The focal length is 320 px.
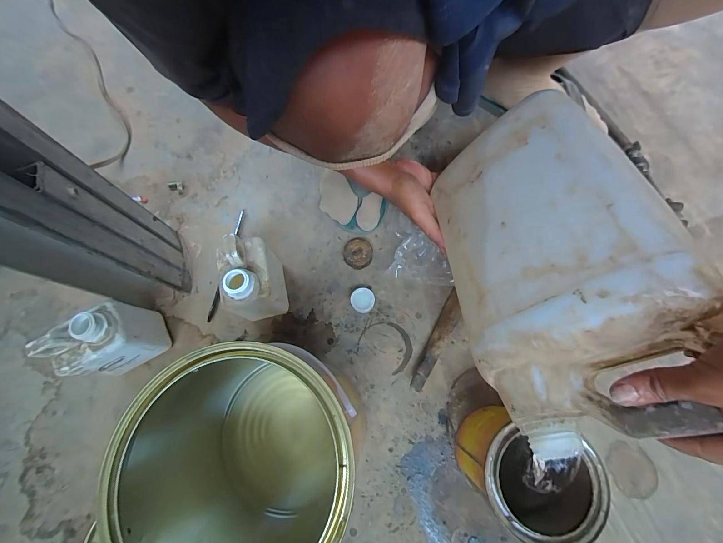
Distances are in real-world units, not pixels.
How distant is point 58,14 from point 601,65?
1152 millimetres

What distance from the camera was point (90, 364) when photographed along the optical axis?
389 mm

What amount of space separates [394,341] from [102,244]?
36.9 centimetres

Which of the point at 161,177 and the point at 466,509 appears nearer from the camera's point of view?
the point at 466,509

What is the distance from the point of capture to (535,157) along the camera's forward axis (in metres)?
0.300

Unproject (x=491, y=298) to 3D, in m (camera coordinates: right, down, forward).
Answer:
(0.118, 0.024, 0.293)

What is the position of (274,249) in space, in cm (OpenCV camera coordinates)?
(-13.9, -3.5, 51.8)

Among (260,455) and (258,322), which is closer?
(260,455)

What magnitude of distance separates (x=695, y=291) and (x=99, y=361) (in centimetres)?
56.2

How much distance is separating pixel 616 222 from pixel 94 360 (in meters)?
0.541

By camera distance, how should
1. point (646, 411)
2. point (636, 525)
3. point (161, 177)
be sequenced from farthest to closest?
1. point (161, 177)
2. point (636, 525)
3. point (646, 411)

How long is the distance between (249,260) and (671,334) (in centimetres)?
39.5

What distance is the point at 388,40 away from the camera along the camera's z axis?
0.465ft

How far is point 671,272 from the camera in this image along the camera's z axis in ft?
0.667

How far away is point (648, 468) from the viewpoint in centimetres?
40.7

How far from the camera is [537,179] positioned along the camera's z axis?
0.290 metres

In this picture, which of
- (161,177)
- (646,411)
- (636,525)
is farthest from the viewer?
(161,177)

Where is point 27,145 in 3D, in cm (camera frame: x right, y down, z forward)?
(-29.2, -11.0, 28.4)

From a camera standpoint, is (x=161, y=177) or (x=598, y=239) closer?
(x=598, y=239)

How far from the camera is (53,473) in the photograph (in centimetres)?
43.3

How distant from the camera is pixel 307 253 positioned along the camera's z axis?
521 millimetres

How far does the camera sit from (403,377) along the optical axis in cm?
45.4

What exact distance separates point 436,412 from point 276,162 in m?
0.477
